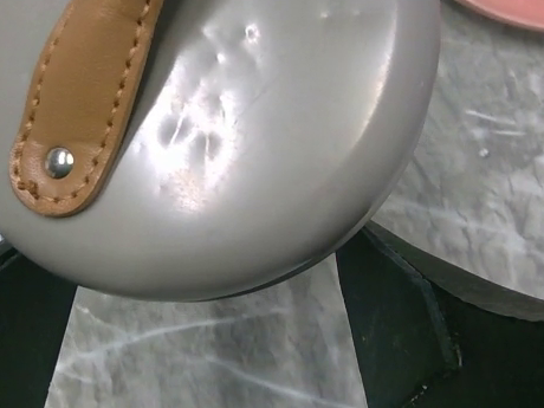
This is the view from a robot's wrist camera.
Is the fingertip distance to the brown strap handle at (90, 66) shorter than 6.1 inches?
A) Yes B) No
A) Yes
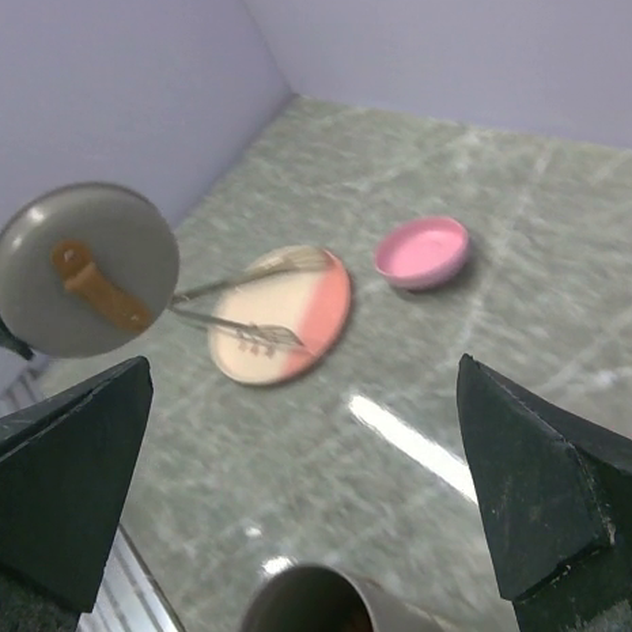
Is the fingertip distance to the brown strap handle at (72, 258) shorter than 4 inches?
A) Yes B) No
B) No
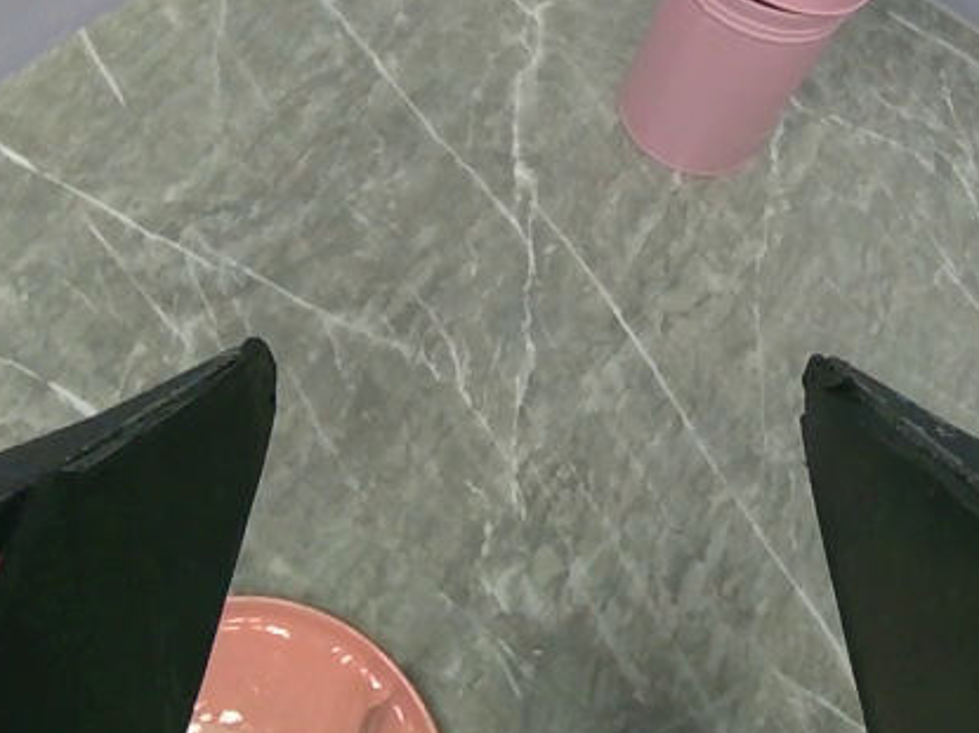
Is the fingertip distance to the pink plate at (305, 705) shorter than 30 inches?
A) Yes B) No
A) Yes
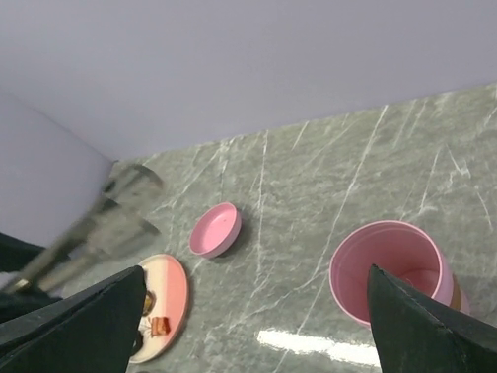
Is the fingertip distance to the cup at (394, 246) shorter than 30 inches?
A) Yes B) No
A) Yes
